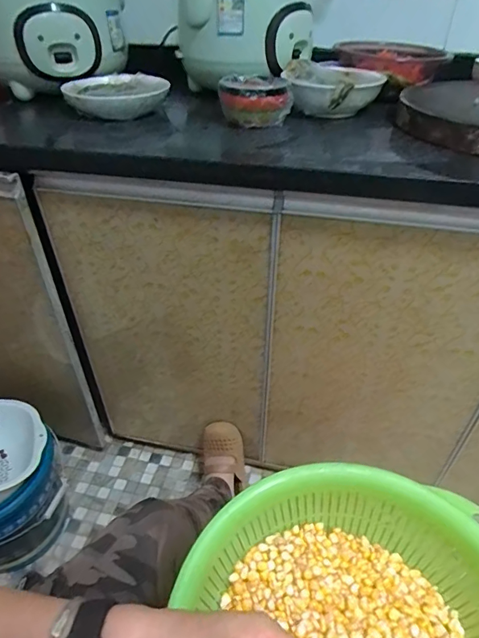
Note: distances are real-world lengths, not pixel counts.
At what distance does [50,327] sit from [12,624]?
0.645 metres

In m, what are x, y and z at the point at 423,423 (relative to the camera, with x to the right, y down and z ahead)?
(0.368, 0.210, 0.844)

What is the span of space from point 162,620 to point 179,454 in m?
0.843

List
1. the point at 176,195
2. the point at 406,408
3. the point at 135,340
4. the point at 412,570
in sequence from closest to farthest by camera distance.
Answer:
1. the point at 412,570
2. the point at 176,195
3. the point at 406,408
4. the point at 135,340

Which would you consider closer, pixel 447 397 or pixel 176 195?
pixel 176 195

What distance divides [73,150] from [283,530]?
2.084 ft

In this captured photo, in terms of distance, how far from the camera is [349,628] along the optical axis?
15.14 inches

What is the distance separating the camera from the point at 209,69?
0.788 meters

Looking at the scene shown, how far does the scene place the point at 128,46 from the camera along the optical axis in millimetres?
907

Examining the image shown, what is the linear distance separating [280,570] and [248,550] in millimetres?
37

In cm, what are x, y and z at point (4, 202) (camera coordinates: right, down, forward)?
(-40.2, -20.0, 72.1)

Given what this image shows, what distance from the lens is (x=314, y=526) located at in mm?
460

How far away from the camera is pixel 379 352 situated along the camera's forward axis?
751 mm

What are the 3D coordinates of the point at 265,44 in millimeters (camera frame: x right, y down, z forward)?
(45, -474, 728)

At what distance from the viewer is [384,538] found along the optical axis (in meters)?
0.455

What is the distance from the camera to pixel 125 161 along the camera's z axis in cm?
64.0

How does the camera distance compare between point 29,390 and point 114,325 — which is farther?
point 29,390

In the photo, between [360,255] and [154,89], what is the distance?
0.451 meters

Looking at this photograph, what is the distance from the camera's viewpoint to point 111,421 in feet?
3.769

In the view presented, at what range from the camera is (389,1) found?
85.8 centimetres

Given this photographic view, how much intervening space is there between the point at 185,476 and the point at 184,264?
616mm

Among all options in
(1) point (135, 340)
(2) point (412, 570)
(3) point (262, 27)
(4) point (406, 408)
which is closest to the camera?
(2) point (412, 570)

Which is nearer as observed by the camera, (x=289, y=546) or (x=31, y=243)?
(x=289, y=546)
